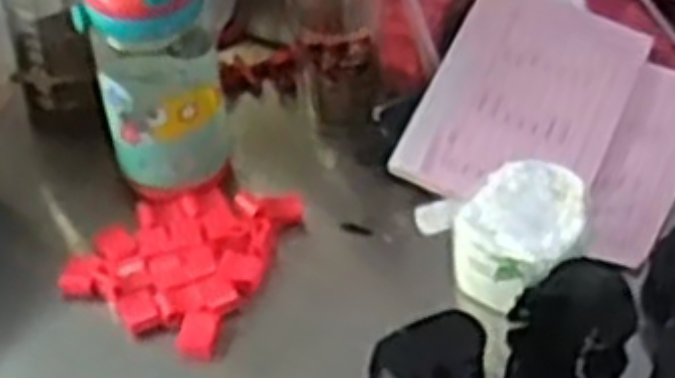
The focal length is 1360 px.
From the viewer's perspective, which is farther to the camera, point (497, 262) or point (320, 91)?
point (320, 91)

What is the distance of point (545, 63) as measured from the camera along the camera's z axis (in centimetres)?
92.4

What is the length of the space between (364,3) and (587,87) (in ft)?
0.531

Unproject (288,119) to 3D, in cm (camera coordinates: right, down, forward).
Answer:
(-3.6, -5.0, 98.4)

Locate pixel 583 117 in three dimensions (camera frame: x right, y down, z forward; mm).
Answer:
(165, -48, 906)

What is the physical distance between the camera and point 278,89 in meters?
0.989

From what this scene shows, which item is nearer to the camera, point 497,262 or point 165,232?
point 497,262

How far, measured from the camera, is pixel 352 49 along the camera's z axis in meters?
0.898

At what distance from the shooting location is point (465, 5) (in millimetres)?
951

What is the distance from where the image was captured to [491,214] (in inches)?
31.52

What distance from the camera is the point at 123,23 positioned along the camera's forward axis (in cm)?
80.1

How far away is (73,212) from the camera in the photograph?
1.011 metres

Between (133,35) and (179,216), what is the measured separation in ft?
0.431

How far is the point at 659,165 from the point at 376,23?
213mm

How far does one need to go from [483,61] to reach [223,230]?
0.700ft

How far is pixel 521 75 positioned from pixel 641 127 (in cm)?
8.8

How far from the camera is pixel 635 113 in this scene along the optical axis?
0.910 m

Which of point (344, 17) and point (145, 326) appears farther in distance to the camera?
point (344, 17)

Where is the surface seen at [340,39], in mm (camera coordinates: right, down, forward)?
(2, -99, 894)

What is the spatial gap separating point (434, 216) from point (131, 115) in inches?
7.93

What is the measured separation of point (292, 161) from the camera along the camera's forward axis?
3.212 feet
